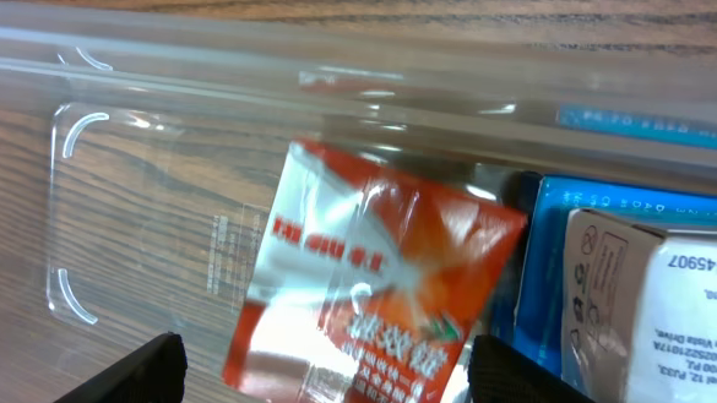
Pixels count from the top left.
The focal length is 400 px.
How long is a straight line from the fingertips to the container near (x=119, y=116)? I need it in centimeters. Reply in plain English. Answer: Around 14.3 centimeters, I'd say.
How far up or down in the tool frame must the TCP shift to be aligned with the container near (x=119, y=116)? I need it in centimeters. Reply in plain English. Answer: The gripper should go 3.6 centimeters up.
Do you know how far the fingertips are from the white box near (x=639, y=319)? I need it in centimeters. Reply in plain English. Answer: That's about 6.3 centimeters.
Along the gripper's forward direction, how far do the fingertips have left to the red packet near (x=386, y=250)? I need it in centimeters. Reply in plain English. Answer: About 2.6 centimeters.
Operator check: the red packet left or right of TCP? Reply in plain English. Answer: right
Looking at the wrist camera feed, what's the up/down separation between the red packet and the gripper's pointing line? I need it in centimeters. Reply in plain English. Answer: You need 1.5 centimeters up.
